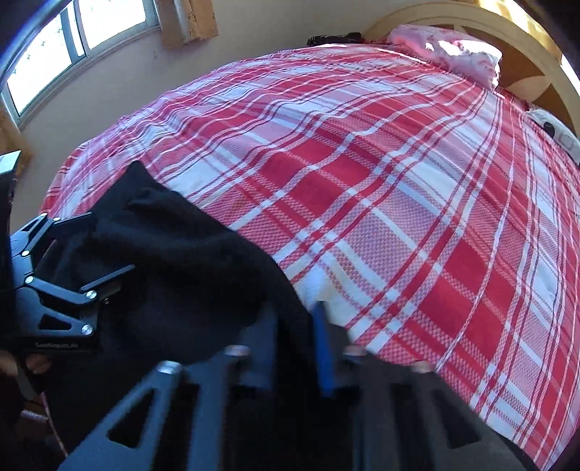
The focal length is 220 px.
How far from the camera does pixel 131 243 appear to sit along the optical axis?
5.59 inches

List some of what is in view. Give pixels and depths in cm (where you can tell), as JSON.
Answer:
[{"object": "black pants", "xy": [181, 261], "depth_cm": 13.6}, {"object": "curtained window", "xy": [73, 39]}]

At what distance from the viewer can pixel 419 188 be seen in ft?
0.526

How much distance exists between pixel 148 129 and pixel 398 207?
0.375 metres

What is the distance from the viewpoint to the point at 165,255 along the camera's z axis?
137 mm

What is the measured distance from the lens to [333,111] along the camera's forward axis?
8.82 inches

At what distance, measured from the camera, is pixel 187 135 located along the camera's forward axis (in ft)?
0.783

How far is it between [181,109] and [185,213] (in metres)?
0.273

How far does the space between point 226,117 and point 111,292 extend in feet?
0.815

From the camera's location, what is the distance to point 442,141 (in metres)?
0.193

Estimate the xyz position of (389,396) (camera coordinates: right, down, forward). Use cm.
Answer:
(2.9, 4.4, 5.1)

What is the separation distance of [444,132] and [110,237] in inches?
15.08

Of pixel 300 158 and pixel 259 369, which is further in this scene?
pixel 300 158

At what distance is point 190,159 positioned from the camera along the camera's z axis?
208 millimetres

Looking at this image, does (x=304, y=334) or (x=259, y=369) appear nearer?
(x=259, y=369)

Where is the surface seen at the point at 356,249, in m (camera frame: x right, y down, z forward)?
(0.041, 0.000, 0.140)

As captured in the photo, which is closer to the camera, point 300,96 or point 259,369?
point 259,369

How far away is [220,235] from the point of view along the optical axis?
0.147 m
